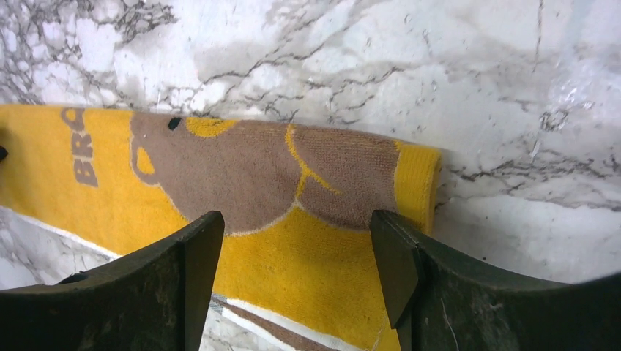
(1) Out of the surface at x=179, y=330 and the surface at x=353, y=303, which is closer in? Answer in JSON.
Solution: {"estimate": "surface at x=179, y=330"}
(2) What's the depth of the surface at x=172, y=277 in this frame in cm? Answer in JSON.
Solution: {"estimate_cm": 9.3}
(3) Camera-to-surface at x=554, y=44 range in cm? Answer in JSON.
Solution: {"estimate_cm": 11.2}
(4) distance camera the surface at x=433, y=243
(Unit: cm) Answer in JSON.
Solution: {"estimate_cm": 10.0}
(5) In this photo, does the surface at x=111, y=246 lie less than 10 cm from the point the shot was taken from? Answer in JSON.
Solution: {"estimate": false}
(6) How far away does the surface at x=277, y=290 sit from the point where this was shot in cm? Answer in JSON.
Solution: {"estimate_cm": 18.6}
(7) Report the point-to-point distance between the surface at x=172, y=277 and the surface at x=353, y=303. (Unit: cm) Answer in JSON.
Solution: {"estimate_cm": 9.9}
